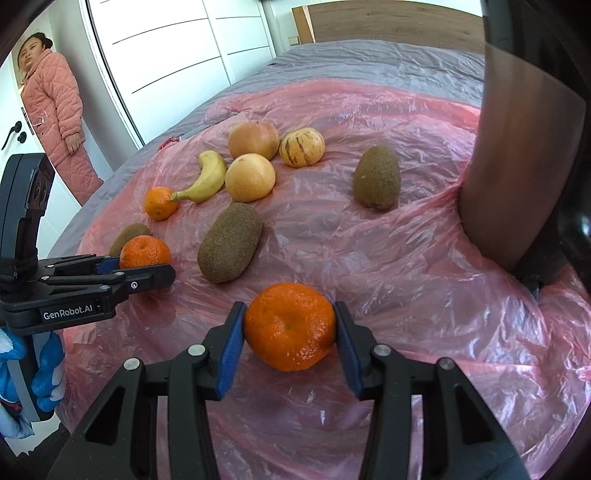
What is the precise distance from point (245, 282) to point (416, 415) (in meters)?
0.143

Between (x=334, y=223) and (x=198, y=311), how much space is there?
12.0cm

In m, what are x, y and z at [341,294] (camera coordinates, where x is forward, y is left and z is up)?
(0.132, -0.032, -0.028)

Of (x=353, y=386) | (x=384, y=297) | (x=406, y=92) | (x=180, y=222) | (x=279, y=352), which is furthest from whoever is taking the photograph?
(x=406, y=92)

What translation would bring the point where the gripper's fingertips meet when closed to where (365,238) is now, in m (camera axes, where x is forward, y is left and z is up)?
(0.027, -0.054, 0.043)

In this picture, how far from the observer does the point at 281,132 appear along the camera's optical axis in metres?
0.292

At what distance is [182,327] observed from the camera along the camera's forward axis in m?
0.134

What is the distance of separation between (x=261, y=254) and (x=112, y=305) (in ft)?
0.371

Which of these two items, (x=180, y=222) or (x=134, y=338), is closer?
(x=134, y=338)

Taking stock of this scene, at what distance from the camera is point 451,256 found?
13.1 centimetres

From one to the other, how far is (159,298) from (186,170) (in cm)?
21.9

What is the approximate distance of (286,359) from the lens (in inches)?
3.62

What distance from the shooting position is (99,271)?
0.148 metres

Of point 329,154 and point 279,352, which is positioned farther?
point 329,154

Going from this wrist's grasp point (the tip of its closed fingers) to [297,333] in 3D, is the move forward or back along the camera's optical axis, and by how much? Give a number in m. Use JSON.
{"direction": "back", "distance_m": 0.036}

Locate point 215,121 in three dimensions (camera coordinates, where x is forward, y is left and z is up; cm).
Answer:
(47.8, 17.9, 31.1)

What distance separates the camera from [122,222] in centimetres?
26.3

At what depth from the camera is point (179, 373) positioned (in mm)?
61

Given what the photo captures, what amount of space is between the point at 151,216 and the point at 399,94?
0.448m

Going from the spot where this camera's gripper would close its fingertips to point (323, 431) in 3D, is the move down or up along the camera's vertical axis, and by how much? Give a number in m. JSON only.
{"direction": "down", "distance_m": 0.052}

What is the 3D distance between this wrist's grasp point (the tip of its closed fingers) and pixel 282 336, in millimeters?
36

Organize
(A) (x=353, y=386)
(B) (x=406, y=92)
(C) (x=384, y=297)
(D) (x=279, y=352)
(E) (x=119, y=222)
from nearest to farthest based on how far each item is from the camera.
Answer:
(A) (x=353, y=386)
(D) (x=279, y=352)
(C) (x=384, y=297)
(E) (x=119, y=222)
(B) (x=406, y=92)

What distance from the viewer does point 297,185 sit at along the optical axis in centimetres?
21.4

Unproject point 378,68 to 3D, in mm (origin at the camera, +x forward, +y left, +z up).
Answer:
(599, -336, 668)

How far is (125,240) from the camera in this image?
0.208 metres

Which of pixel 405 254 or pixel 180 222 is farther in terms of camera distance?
pixel 180 222

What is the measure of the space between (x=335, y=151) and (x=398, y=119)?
11.2 centimetres
